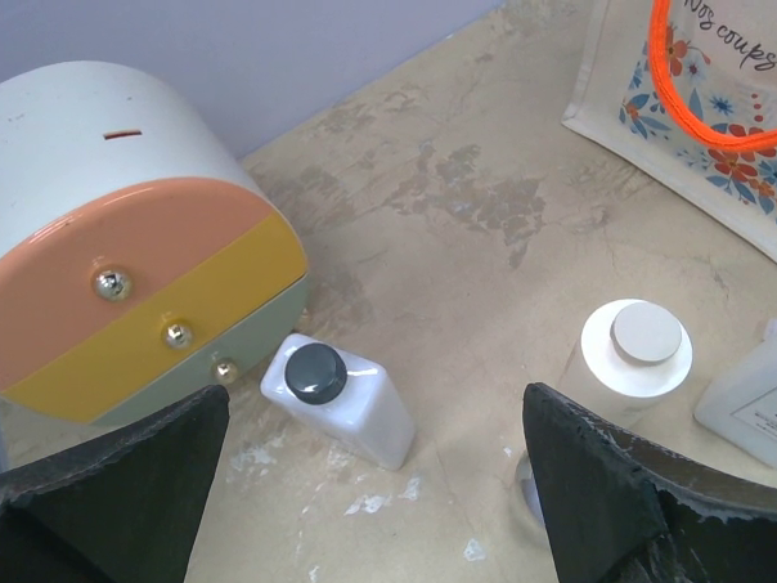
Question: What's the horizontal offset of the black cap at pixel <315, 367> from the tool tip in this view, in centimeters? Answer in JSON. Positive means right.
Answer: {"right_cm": -4.2}

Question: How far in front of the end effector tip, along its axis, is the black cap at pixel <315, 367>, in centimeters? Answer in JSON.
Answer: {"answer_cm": 9.4}

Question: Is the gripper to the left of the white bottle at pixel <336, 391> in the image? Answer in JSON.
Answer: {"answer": false}

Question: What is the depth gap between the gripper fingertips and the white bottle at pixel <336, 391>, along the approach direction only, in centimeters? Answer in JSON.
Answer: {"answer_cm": 8.5}

